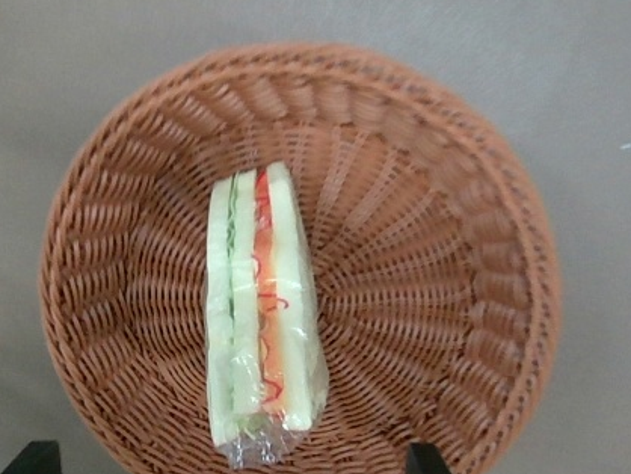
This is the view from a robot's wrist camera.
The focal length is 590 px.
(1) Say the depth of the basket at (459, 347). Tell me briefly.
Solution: Roughly 367 mm from the viewpoint.
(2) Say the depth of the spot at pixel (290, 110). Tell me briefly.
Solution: Roughly 338 mm from the viewpoint.
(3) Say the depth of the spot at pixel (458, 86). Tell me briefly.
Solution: Roughly 345 mm from the viewpoint.
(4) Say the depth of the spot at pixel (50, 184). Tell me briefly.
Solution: Roughly 373 mm from the viewpoint.
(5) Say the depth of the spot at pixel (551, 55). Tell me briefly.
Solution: Roughly 339 mm from the viewpoint.
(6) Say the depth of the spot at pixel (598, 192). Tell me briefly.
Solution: Roughly 354 mm from the viewpoint.
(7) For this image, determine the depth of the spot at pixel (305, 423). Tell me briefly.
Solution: 261 mm from the camera.
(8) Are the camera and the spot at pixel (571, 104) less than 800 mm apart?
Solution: Yep.
